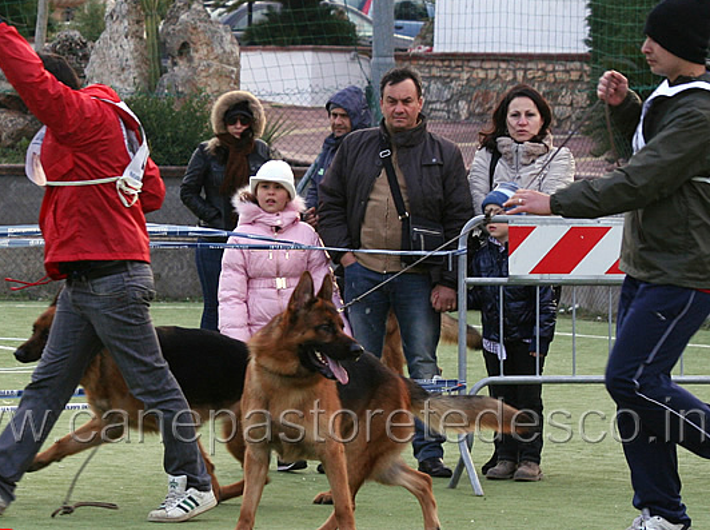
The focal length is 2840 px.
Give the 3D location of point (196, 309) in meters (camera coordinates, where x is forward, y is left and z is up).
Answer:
(30.43, 1.69, -0.47)

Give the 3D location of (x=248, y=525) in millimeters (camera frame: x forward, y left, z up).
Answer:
(10835, 405, -992)

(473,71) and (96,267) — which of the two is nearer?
(96,267)

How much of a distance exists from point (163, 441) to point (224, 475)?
2949 millimetres

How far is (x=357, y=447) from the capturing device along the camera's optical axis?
11.7 meters

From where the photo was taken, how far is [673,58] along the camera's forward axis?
10.7 m

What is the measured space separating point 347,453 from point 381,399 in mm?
448

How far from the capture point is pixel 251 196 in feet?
48.6

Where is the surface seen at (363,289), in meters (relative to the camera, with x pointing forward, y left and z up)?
(14.65, -0.04, -0.12)

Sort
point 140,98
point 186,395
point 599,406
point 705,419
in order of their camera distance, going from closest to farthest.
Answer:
point 705,419 < point 186,395 < point 599,406 < point 140,98

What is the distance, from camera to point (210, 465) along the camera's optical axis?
13.1 meters

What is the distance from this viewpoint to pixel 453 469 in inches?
600

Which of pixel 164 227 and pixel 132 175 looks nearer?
pixel 132 175

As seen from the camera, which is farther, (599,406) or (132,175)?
(599,406)

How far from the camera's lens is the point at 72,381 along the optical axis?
11994 mm

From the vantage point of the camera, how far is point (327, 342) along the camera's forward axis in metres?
11.2

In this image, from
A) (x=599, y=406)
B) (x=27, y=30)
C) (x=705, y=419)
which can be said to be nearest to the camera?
(x=705, y=419)

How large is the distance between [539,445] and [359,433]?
10.5 ft

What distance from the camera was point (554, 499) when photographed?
13.5 m

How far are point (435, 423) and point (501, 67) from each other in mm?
29933

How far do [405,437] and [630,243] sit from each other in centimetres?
162

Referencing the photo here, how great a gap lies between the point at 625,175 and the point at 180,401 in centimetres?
260

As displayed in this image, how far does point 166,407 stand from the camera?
11.9 meters
